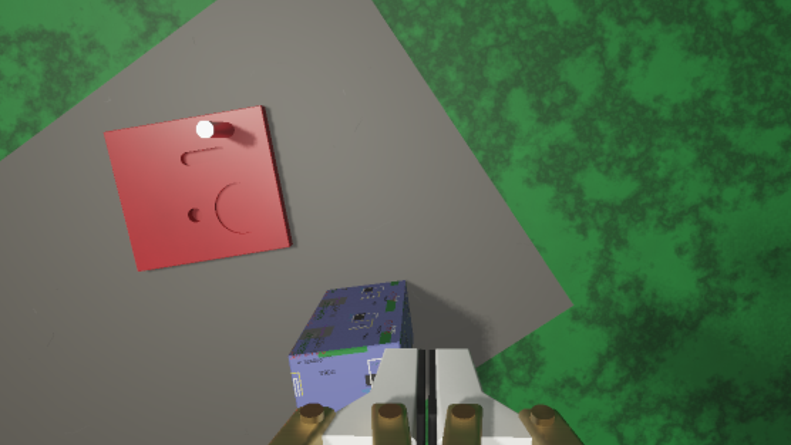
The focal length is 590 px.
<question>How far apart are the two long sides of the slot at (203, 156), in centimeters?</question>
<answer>1</answer>
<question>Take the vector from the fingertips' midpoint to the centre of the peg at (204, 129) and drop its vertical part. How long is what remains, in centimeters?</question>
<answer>16</answer>
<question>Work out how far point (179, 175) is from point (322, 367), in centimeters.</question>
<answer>21</answer>
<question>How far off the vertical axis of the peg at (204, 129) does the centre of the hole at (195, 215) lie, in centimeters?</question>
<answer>7</answer>
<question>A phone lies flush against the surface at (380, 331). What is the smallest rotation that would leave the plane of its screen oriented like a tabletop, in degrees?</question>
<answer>90</answer>
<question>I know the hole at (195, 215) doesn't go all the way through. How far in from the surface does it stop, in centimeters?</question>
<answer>1</answer>
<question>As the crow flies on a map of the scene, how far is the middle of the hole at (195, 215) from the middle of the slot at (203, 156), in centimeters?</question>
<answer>5</answer>
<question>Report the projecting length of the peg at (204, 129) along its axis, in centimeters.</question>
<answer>5</answer>
